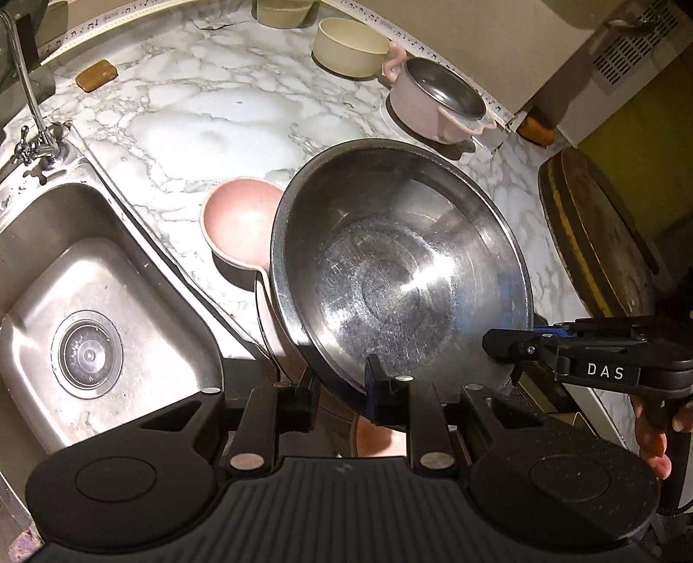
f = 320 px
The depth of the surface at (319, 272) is 7.5 inches.
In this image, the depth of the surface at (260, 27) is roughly 15.4 inches.
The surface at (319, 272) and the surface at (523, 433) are 5.7 inches apart.
